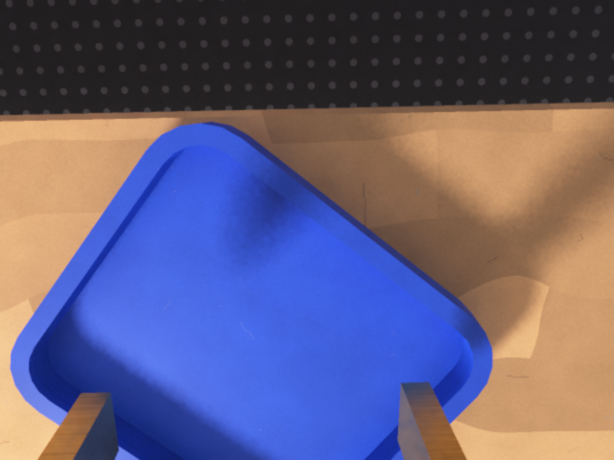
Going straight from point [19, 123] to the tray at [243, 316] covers 4.1 inches.
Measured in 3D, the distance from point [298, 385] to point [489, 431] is 3.1 inches.
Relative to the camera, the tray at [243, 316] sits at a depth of 7.2 inches.
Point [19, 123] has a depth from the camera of 6.8 inches.
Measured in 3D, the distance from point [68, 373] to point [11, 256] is 2.0 inches.
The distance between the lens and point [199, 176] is 6.7 inches.
